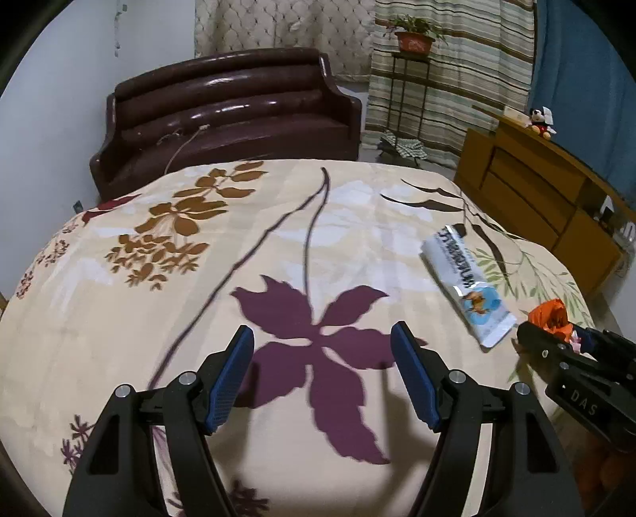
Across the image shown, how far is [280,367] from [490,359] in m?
0.144

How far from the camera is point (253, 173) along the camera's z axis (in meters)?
0.346

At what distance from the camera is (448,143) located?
173.2 centimetres

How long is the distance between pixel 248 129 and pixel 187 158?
1.572 feet

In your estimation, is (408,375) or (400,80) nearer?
(408,375)

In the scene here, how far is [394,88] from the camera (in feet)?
5.097

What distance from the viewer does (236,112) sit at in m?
1.482

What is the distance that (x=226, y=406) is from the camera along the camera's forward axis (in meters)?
0.074

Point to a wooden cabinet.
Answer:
[549,199]

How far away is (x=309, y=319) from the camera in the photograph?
15.7cm

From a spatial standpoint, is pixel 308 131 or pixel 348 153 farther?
pixel 348 153

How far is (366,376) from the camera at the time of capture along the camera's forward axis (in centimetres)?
13.1

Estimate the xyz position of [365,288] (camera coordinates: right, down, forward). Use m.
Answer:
(0.032, 0.015, 0.176)

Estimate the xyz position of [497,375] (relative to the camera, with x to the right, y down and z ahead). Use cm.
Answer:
(12.2, 7.5, 12.5)

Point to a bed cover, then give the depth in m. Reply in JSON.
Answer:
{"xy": [278, 247], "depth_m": 0.204}

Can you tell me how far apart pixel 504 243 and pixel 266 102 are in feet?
6.333

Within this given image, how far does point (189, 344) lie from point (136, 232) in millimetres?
174

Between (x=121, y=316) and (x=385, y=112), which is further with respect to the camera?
(x=385, y=112)

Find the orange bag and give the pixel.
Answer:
(551,314)

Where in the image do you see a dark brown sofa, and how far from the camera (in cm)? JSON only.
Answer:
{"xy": [231, 115], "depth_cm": 147.8}

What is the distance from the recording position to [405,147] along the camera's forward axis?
1.664 meters
